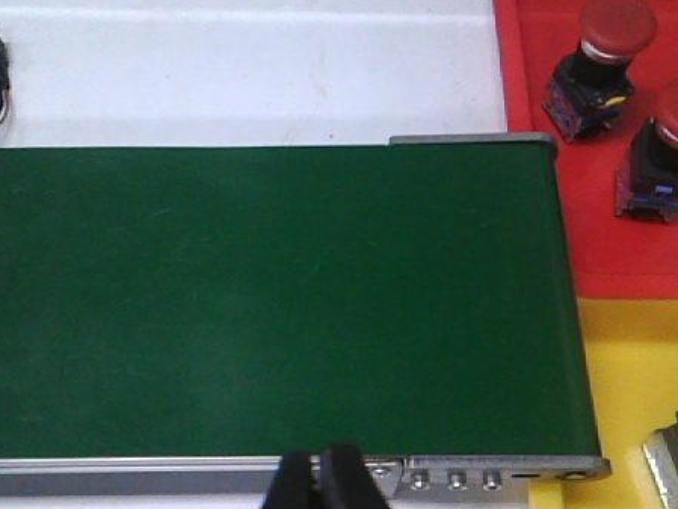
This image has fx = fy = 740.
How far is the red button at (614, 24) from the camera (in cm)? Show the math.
Real span: about 3.6 cm
Edge pixels: (580, 24), (656, 24)
Span in the image = 656 - 580 = 76 px
Depth = focal length * real span / span in the image = 740 * 3.6 / 76 = 35.1 cm
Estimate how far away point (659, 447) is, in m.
0.342
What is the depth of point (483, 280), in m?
0.325
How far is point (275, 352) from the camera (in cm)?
31.2
